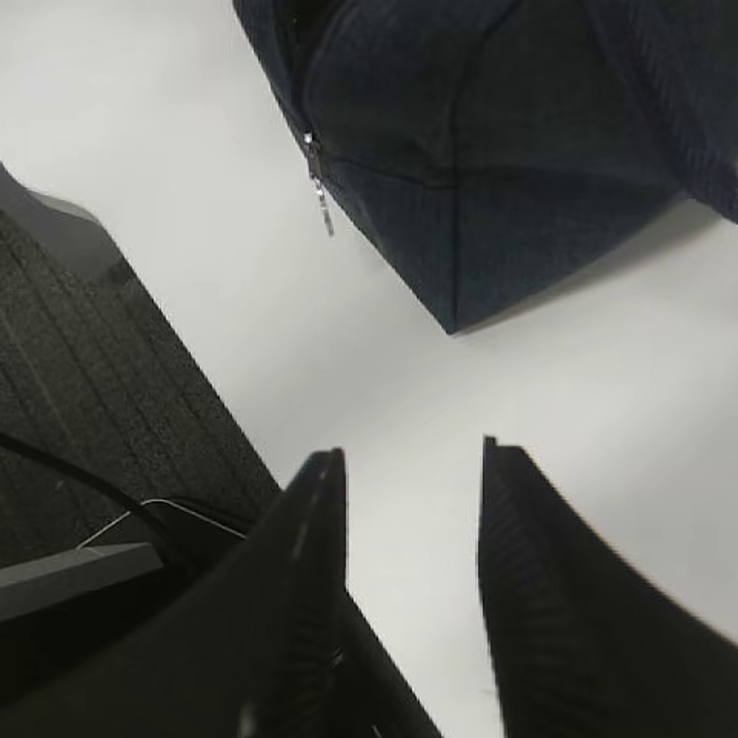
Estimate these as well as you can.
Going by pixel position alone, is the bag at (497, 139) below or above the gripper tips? The bag at (497, 139) appears above the gripper tips in the image.
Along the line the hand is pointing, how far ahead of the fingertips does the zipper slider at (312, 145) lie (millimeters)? Approx. 175 millimeters.
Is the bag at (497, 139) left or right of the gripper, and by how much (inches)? 1.1 inches to the right, approximately.
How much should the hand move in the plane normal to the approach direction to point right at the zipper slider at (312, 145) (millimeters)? Shift 32 millimeters to the left and 25 millimeters up.
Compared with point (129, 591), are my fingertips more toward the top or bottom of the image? The fingertips are closer to the top edge than point (129, 591).
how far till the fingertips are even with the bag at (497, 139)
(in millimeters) About 136 millimeters, forward only.
